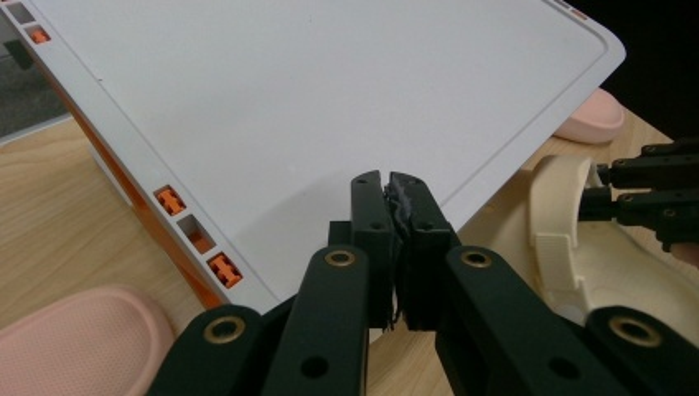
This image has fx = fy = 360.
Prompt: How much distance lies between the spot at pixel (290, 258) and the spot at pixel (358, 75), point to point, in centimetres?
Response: ~8.4cm

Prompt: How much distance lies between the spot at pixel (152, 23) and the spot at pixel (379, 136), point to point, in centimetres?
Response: ~9.8cm

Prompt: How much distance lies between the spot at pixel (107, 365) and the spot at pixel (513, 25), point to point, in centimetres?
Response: ~29.1cm

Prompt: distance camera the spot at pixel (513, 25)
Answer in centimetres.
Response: ~18.9cm

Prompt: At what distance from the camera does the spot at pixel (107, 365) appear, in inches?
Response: ~7.8in

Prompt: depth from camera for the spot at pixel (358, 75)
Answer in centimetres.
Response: ~14.7cm

